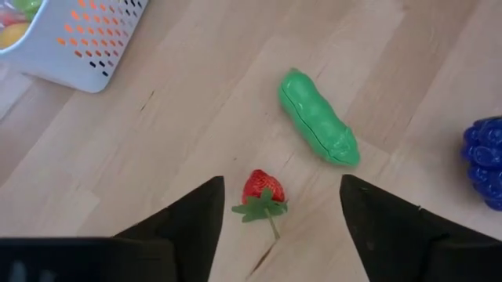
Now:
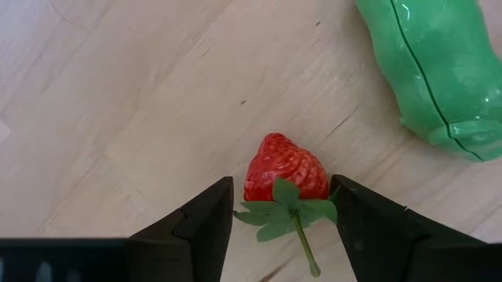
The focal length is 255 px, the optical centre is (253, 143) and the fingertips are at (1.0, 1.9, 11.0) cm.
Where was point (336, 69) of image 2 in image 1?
[279, 134]
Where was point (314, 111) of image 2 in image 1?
[273, 156]
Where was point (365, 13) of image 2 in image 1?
[285, 108]
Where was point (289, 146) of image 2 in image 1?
[264, 174]
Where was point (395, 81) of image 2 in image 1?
[305, 137]
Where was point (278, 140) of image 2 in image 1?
[258, 172]
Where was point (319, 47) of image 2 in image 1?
[269, 124]
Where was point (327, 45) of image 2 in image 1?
[272, 123]
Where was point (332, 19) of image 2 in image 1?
[273, 110]
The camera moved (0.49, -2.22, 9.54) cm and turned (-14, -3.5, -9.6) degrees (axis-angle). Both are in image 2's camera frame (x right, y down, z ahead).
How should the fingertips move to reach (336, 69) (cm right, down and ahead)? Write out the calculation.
In image 1: (279, 134)
Lens distortion: small
With the camera's turn undone = (279, 134) rotated by (14, 3.5, 9.6) degrees = (303, 76)
Parallax in x = 303 - 336 = -33 px
Pixels from centre = 303 - 253 = 50 px
Depth = (focal length * move right - pixels from centre * move ahead) / parallax = (255 * 0.49 - 50 * 9.54) / (-33) = (124.95 - 477) / (-33) = -352.05 / (-33) = 10.7 cm
Right of the camera = (x - centre x) * depth / focal length = (336 - 253) * 10.7 / 255 = 3.5 cm
Down from the camera = (y - centre y) * depth / focal length = (69 - 143) * 10.7 / 255 = -3.1 cm
From the fingertips = (right, down, depth) - fingertips = (3.5, -3.1, 10.7) - (1.0, 1.9, 11.0) = (2.5, -5.0, -0.3) cm
Between the fingers? no
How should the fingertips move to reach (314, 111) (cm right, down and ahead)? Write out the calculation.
In image 1: (273, 156)
Lens distortion: small
With the camera's turn undone = (273, 156) rotated by (14, 3.5, 9.6) degrees = (292, 98)
Parallax in x = 292 - 314 = -22 px
Pixels from centre = 292 - 253 = 39 px
Depth = (focal length * move right - pixels from centre * move ahead) / parallax = (255 * 0.49 - 39 * 9.54) / (-22) = (124.95 - 372.06) / (-22) = -247.11 / (-22) = 11.2 cm
Right of the camera = (x - centre x) * depth / focal length = (314 - 253) * 11.2 / 255 = 2.7 cm
Down from the camera = (y - centre y) * depth / focal length = (111 - 143) * 11.2 / 255 = -1.4 cm
From the fingertips = (right, down, depth) - fingertips = (2.7, -1.4, 11.2) - (1.0, 1.9, 11.0) = (1.7, -3.3, 0.2) cm
Between the fingers? no
